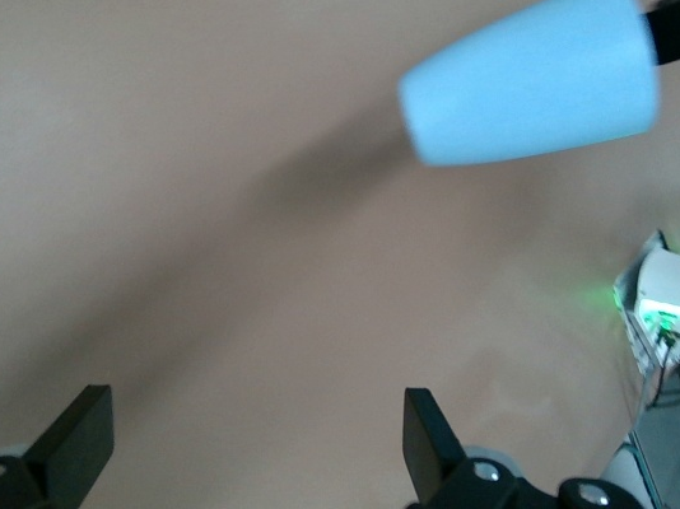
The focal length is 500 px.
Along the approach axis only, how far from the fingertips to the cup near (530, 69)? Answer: 13.3 cm
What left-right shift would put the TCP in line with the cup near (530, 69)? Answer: right by 14.9 cm
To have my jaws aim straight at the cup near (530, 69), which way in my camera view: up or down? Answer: up
